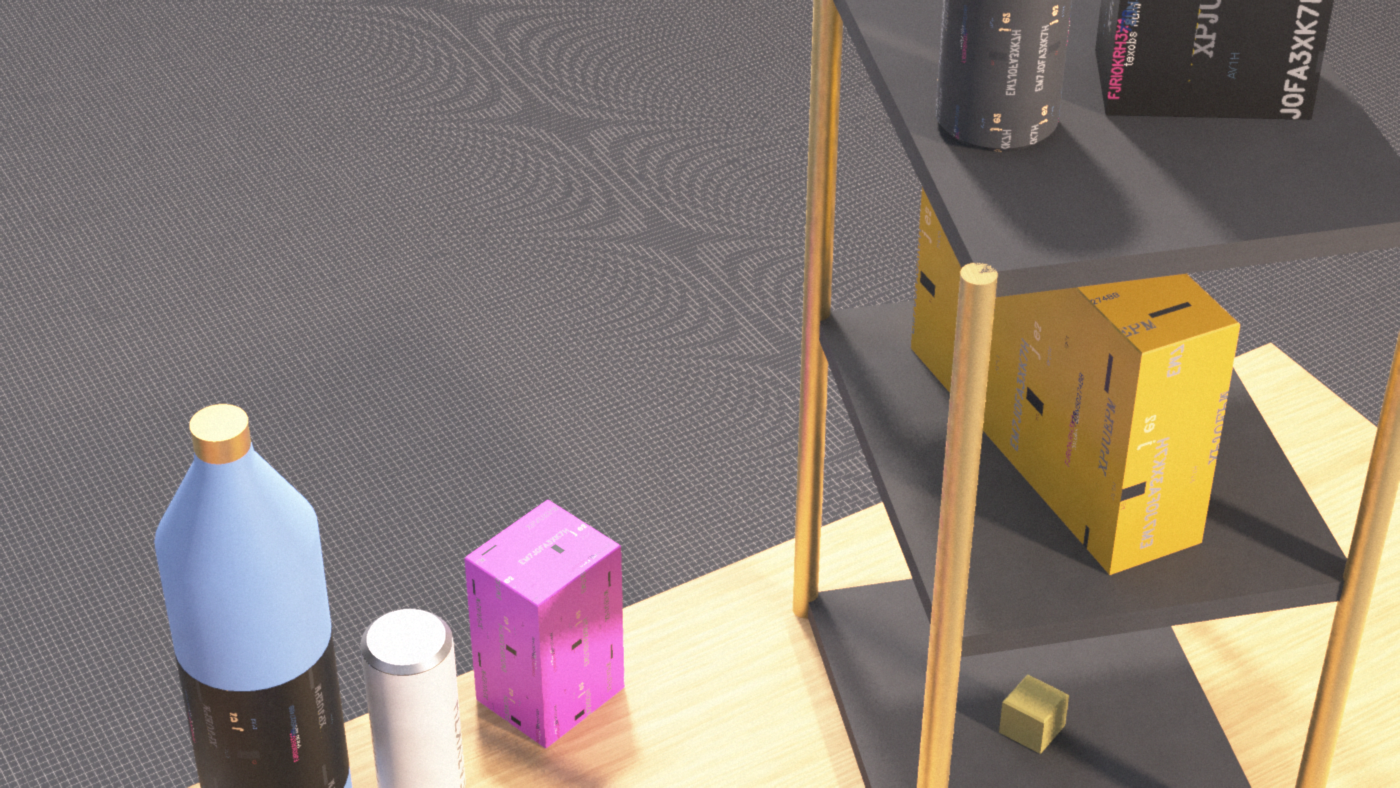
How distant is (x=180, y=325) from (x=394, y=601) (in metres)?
0.63

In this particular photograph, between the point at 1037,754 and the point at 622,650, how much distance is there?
10.44 inches

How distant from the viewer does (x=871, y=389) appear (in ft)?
4.63

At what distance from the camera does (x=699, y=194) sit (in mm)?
3539

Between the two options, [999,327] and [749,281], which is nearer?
[999,327]

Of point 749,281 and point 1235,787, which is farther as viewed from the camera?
point 749,281

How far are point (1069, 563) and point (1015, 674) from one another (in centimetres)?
27.3

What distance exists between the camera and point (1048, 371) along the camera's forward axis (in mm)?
1292

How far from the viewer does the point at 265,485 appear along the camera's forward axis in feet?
4.29

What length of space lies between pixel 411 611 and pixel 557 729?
0.15 m

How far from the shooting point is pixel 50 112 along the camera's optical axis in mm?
3704

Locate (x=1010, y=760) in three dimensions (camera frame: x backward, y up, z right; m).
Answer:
(-1.503, -0.224, 0.190)

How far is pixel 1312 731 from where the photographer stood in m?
1.36

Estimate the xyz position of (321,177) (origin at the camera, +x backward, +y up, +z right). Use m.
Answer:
(-3.572, 0.314, -0.549)

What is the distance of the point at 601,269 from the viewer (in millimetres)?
3399

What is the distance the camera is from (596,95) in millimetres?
3743
